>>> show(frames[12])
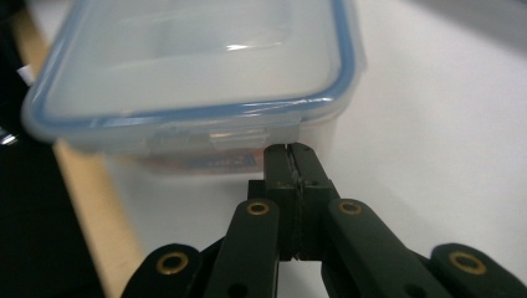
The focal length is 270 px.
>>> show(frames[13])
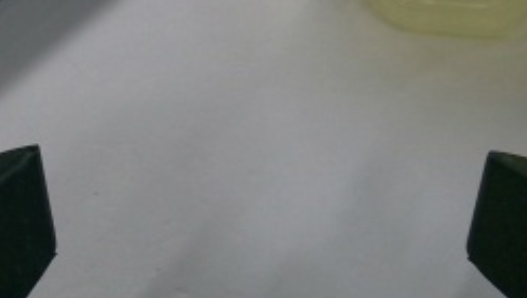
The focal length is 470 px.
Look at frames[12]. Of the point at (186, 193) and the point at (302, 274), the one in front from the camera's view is the point at (302, 274).
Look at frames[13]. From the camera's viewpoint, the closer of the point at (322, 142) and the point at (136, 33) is the point at (322, 142).
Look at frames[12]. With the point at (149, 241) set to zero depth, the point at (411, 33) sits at 34 mm.
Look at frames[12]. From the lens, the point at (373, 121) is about 153 mm away.
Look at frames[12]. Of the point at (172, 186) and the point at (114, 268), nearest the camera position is the point at (114, 268).
